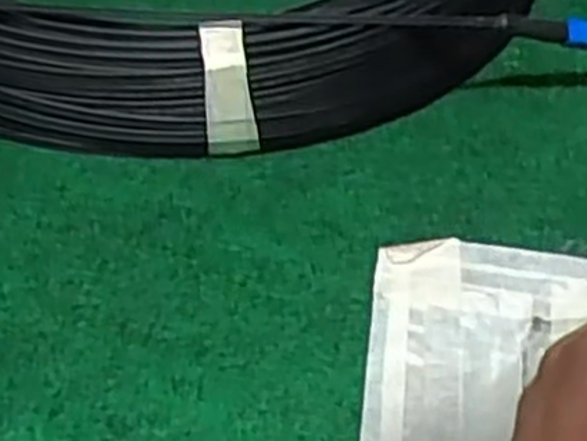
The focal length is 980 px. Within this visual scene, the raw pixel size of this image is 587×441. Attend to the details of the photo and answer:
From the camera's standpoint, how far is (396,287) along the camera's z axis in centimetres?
32.5

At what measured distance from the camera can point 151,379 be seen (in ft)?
1.00

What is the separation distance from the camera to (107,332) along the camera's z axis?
318mm

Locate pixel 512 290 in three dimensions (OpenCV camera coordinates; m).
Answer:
(0.074, 0.024, 0.323)

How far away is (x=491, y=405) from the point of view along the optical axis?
285 millimetres

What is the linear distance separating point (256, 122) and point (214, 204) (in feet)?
0.11

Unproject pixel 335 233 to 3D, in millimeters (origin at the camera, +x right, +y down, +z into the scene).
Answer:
(15, 5, 345)

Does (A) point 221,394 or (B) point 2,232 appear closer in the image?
(A) point 221,394

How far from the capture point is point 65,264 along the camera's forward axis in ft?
1.11

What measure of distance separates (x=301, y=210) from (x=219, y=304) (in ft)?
0.17

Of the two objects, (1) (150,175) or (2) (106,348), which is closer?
(2) (106,348)

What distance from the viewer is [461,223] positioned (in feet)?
1.13

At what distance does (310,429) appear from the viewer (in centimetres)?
28.9

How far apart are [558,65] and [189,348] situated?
0.20 meters

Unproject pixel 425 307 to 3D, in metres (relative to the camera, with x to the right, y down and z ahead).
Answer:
(0.044, 0.029, 0.319)

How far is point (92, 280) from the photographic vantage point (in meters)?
0.33

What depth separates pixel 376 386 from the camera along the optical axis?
0.30 m

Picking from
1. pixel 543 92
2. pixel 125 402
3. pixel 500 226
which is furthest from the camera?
pixel 543 92

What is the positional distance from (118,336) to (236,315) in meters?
0.04

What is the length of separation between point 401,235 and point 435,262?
0.70 inches

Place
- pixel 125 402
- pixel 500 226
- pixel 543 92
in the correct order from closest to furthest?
pixel 125 402 < pixel 500 226 < pixel 543 92

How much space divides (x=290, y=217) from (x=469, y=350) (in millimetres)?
84
